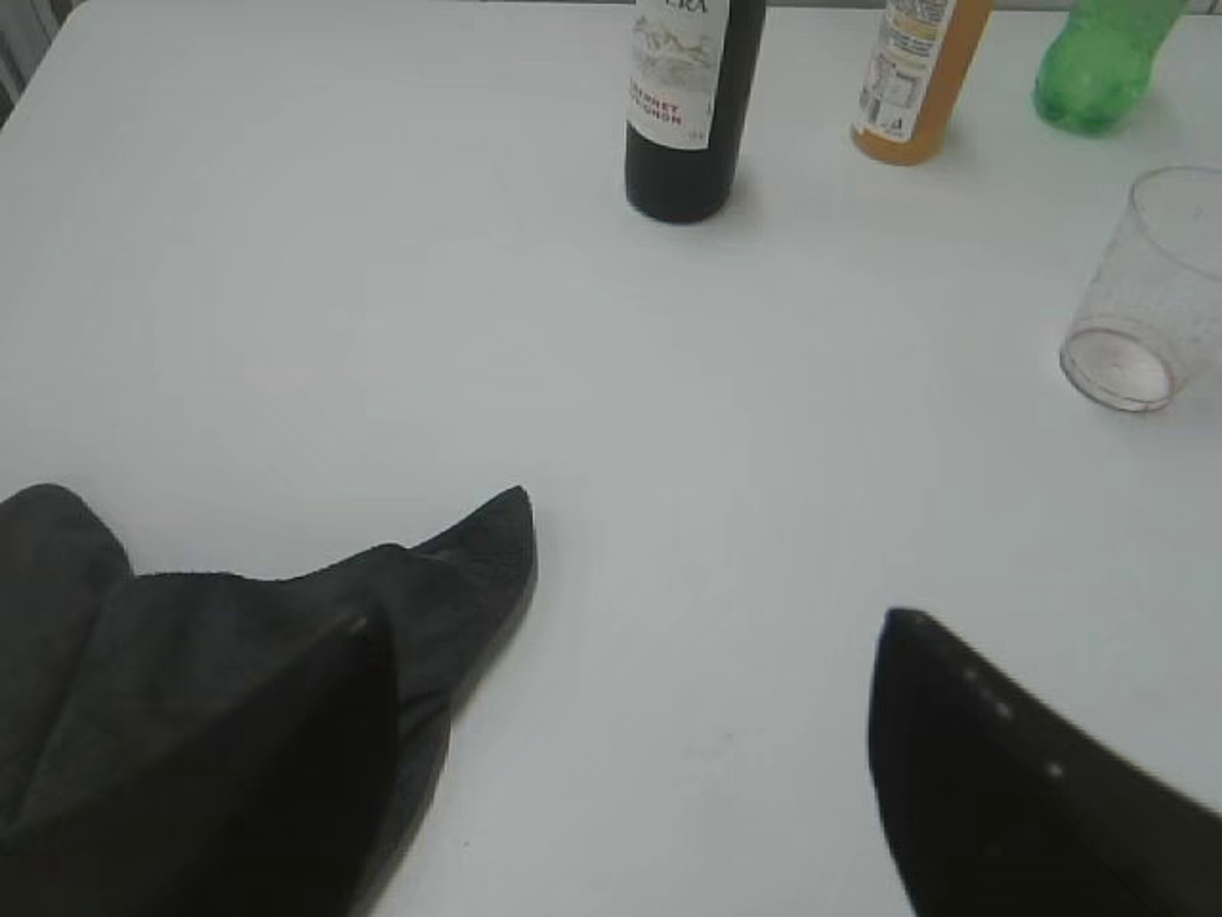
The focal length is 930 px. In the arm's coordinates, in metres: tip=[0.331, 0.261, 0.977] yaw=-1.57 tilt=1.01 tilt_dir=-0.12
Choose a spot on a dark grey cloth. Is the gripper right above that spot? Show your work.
Dark grey cloth: pixel (212, 631)
Where the gripper would land: below the picture
Offset right in the picture ≈ -0.096 m
Offset up in the picture ≈ 0.080 m
Picture right, in the arm's axes = (cos(yaw), sin(yaw)) = (cos(-1.57), sin(-1.57)) = (0.001, -1.000)
Picture up, in the arm's axes = (-sin(yaw), cos(yaw)) = (1.000, 0.001)
Move = offset right · picture right + offset up · picture up = -0.096 · (0.001, -1.000) + 0.080 · (1.000, 0.001) = (0.080, 0.096) m
Target = tip + move = (0.331, 0.261) + (0.080, 0.096) = (0.411, 0.357) m
Length of the move = √(0.080² + 0.096²) = 0.125 m
Lined up (within 0.02 m)? 0.125 ≥ 0.02, so no
